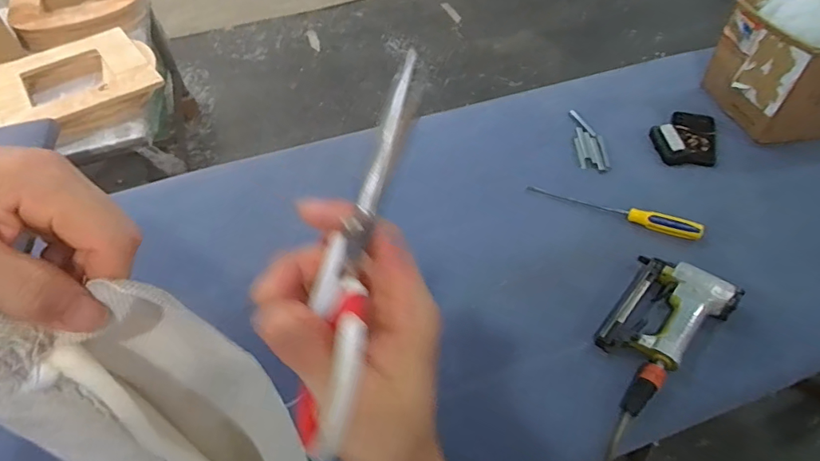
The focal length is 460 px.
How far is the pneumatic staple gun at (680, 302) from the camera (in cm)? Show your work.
Opposite edges: (701, 268), (649, 360)
Physical span ≈ 14.9 cm
Span in pixels = √((701 − 649)² + (360 − 268)²) = 106 px
Depth = focal length × physical span ÷ span in pixels = 460 × 14.9 ÷ 106 = 64.7 cm
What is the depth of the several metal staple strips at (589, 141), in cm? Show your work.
Opposite edges: (572, 109), (588, 168)
Physical span ≈ 12.4 cm
Span in pixels = √((588 − 572)² + (168 − 109)²) = 61 px
Depth = focal length × physical span ÷ span in pixels = 460 × 12.4 ÷ 61 = 93.5 cm
